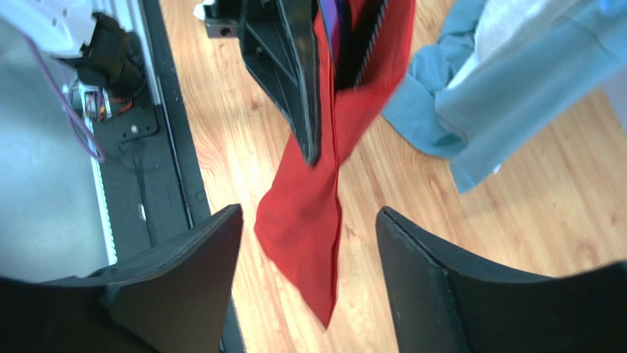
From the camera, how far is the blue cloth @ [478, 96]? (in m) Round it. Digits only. 0.36
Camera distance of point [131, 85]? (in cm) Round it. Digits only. 51
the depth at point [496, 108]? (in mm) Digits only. 341
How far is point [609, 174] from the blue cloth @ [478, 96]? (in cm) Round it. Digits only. 36
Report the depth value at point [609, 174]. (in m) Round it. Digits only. 0.52
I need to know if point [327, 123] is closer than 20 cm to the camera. yes
